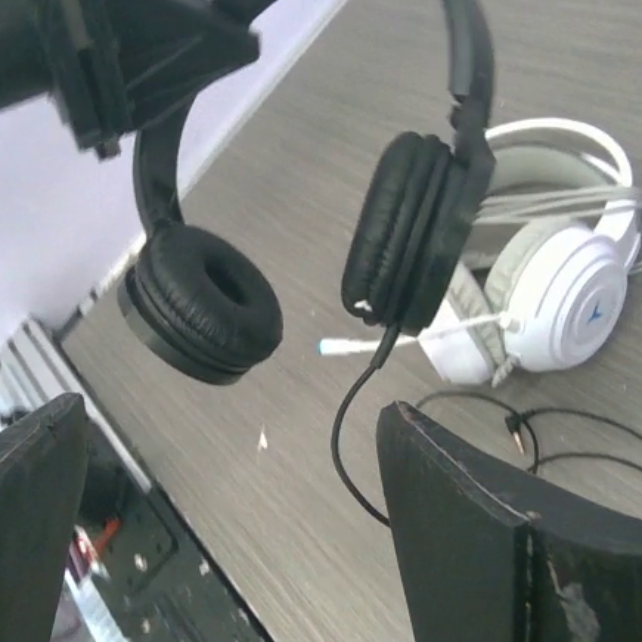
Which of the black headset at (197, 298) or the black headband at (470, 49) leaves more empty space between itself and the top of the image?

The black headset.

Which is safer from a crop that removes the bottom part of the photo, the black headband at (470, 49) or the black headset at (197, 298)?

The black headband.

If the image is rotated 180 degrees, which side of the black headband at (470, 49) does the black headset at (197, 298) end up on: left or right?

Right.

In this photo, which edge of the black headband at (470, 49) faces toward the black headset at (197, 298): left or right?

Left.

